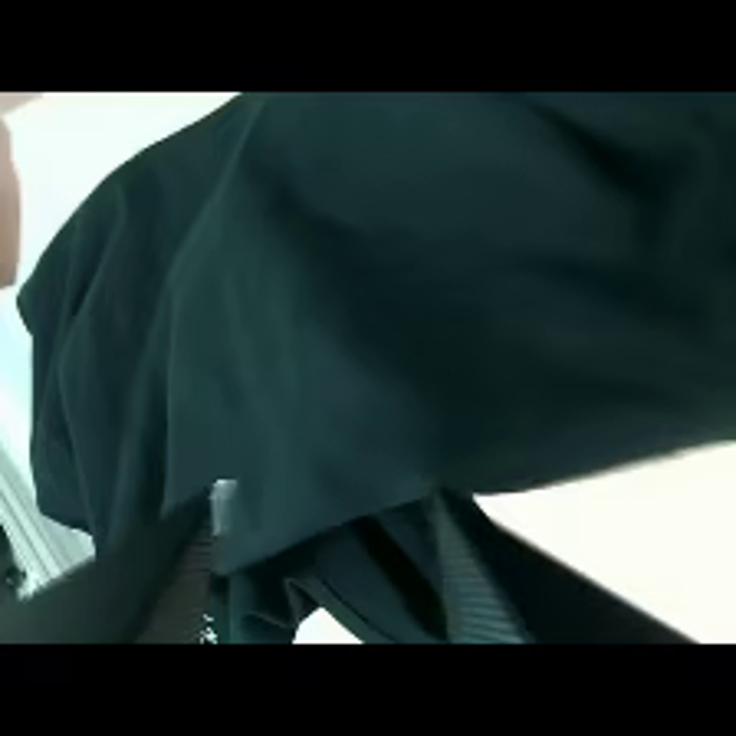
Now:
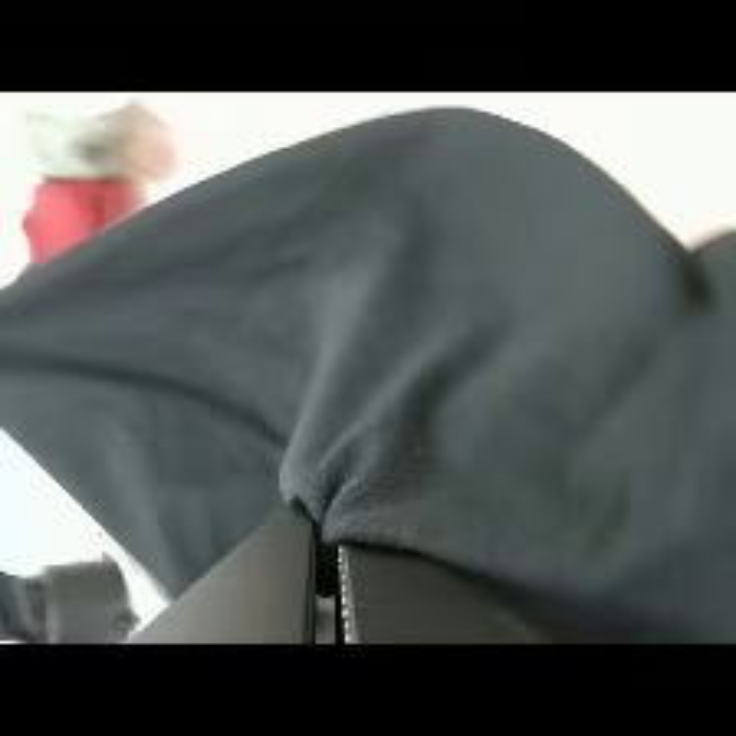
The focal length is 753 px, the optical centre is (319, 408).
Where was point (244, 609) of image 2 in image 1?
on the gripper
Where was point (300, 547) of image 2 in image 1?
on the gripper
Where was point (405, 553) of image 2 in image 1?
on the gripper
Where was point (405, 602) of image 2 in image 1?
on the gripper
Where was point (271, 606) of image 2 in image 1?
on the gripper
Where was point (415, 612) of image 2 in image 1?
on the gripper
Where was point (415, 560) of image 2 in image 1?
on the gripper
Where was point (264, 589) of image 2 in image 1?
on the gripper
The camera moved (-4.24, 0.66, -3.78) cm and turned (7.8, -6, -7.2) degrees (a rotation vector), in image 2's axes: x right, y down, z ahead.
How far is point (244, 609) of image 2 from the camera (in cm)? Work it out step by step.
Same point in image 1: it moves with the camera, so can't triangulate
Depth by eye ~ 10.8 cm
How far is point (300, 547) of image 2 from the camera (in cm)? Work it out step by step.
Same point in image 1: it moves with the camera, so can't triangulate
Depth by eye ~ 13.1 cm
